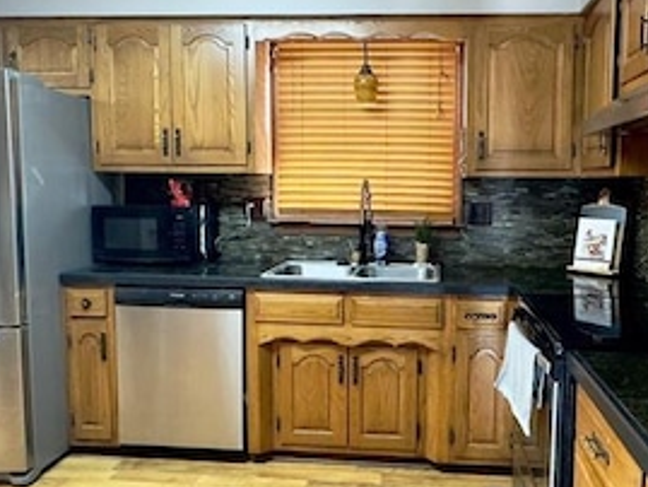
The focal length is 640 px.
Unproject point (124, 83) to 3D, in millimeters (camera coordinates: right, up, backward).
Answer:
(-981, 810, -3338)

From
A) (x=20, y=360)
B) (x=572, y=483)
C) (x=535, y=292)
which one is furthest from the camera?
(x=20, y=360)

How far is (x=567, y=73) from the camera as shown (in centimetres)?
297

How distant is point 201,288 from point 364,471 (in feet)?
3.75

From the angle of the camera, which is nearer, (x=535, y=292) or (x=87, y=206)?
(x=535, y=292)

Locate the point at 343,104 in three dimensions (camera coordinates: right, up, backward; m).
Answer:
(0.12, 0.73, -3.37)

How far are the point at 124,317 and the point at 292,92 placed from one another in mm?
1402

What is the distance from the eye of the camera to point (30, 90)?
2898 millimetres

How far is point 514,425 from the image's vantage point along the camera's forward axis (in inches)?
97.3

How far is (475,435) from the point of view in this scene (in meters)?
2.90

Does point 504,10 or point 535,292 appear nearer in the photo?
point 535,292

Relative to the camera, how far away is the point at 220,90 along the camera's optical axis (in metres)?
3.26

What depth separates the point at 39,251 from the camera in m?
3.01

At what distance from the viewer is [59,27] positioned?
3.39m

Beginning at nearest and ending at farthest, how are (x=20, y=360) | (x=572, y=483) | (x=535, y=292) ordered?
(x=572, y=483) → (x=535, y=292) → (x=20, y=360)

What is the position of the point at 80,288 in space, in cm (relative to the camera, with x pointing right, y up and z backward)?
(-113, -21, -318)

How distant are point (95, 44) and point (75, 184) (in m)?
0.72

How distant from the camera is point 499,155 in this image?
3.06 metres

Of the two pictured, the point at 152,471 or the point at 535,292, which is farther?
the point at 152,471

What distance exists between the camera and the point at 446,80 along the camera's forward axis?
324 centimetres

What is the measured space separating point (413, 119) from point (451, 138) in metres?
0.23

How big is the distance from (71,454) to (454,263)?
2116 mm

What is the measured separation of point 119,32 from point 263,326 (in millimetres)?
1649
